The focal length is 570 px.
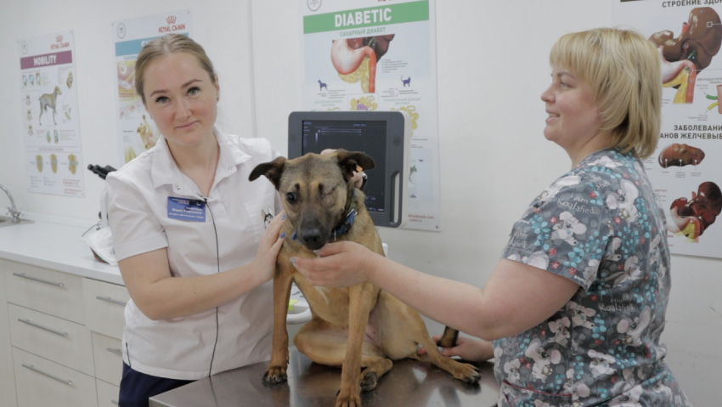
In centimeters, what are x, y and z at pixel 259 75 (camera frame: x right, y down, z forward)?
(-52, -66, 291)

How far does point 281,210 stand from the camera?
170cm

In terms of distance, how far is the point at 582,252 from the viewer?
3.34 ft

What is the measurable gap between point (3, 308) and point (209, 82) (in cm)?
267

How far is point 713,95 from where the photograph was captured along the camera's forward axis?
177cm

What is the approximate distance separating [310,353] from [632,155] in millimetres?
1040

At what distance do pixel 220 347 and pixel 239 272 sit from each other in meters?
0.27

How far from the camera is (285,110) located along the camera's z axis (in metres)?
2.83

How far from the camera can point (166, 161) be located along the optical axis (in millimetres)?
1558

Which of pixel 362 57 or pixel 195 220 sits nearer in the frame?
pixel 195 220

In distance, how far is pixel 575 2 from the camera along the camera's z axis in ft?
6.46

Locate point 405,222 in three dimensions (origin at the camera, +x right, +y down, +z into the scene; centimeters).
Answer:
(17, 7, 221)

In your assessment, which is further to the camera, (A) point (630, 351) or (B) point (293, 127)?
(B) point (293, 127)

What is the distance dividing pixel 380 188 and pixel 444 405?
88 cm

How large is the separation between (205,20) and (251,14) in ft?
1.14

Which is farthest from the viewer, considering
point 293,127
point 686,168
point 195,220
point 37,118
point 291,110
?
point 37,118

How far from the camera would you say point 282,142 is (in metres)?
2.89

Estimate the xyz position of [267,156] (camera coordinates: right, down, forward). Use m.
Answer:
(-0.29, -0.14, 1.74)

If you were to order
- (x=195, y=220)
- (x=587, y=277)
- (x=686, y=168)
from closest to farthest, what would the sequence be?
(x=587, y=277)
(x=195, y=220)
(x=686, y=168)

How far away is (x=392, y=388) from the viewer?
1.56 metres

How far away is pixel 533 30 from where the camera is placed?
2074 millimetres

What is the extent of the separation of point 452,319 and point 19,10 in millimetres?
4259

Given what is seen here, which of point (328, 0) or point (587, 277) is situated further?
point (328, 0)
